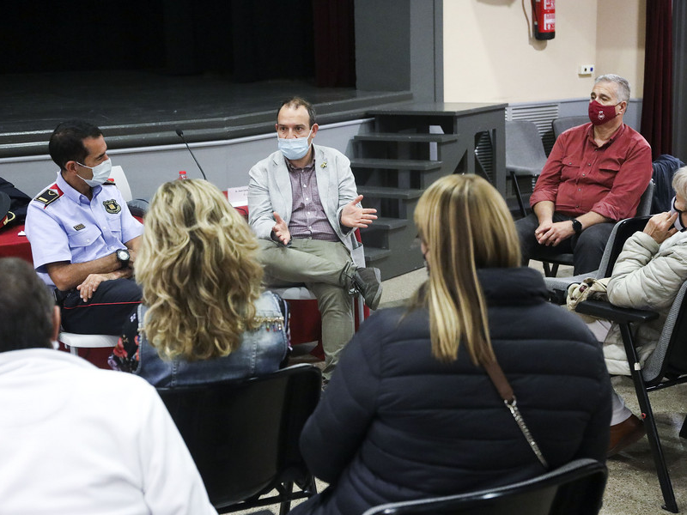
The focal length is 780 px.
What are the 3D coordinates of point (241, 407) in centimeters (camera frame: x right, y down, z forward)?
(-22, 32, 166)

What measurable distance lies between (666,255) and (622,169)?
130cm

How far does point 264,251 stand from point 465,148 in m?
2.48

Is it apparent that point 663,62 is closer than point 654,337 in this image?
No

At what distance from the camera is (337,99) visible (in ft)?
19.3

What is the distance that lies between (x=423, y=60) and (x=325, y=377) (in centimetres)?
373

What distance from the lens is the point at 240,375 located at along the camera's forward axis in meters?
1.78

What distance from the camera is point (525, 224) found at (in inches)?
146

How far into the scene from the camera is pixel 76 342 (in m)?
2.68

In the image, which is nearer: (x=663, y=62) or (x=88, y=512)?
(x=88, y=512)

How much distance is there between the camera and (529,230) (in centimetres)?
370

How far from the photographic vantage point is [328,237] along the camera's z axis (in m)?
3.44

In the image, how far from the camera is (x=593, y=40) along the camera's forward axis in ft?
24.2

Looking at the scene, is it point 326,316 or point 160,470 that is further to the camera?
point 326,316

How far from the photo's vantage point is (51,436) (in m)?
1.05

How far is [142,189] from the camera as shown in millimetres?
4527

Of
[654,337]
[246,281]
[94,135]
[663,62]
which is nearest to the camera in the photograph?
[246,281]

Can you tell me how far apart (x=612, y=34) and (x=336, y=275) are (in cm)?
527

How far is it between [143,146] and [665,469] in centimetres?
331

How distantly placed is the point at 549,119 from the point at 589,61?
82 cm

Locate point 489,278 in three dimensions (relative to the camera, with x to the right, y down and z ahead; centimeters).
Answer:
(24, 3, 130)

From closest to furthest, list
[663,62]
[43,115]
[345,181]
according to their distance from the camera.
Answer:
[345,181] < [43,115] < [663,62]

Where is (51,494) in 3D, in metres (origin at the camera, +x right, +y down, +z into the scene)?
(-0.39, 0.32, 1.04)
